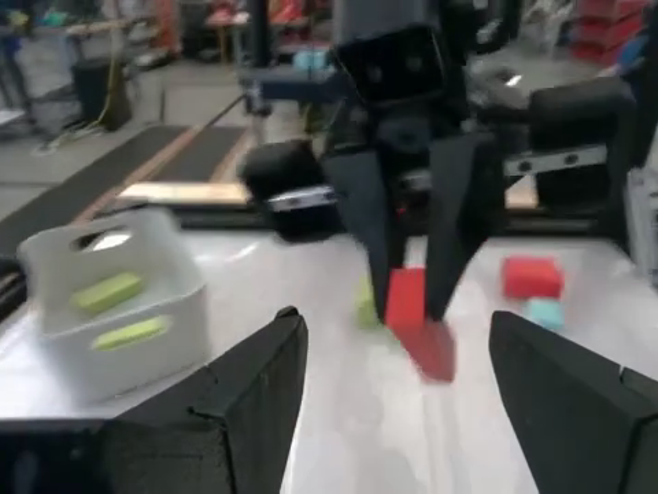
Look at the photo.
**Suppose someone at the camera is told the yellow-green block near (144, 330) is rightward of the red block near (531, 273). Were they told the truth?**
no

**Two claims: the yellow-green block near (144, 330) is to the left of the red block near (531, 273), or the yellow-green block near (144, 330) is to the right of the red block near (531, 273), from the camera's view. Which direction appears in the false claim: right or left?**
right

